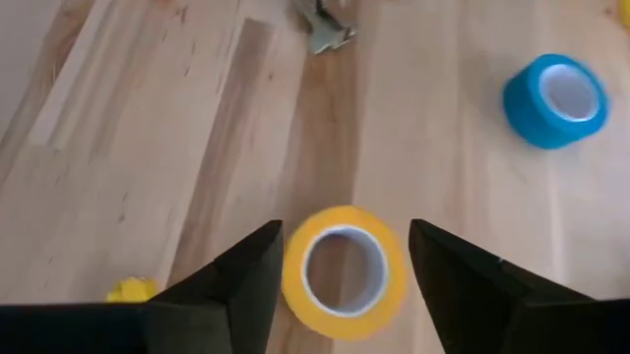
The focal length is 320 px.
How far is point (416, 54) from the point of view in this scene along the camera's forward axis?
8.85 inches

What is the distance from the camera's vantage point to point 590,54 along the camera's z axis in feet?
0.842

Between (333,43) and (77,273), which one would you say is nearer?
(77,273)

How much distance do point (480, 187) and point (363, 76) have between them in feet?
0.343

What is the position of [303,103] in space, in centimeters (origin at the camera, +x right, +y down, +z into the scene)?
(-1.1, -4.5, 19.8)

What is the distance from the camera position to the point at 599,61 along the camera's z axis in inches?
10.08

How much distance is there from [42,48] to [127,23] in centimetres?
4.7

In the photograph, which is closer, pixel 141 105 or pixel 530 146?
pixel 141 105

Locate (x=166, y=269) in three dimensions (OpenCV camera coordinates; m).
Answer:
(-0.077, 0.046, 0.159)

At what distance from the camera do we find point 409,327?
17.2 centimetres

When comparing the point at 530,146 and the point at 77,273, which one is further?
the point at 530,146

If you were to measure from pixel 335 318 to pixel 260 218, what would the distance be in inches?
2.53

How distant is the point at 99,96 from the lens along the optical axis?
177mm

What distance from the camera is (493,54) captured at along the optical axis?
238 mm

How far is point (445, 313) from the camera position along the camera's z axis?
8.3cm

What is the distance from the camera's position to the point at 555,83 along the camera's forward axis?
21.0 cm

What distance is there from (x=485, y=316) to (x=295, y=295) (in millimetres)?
95
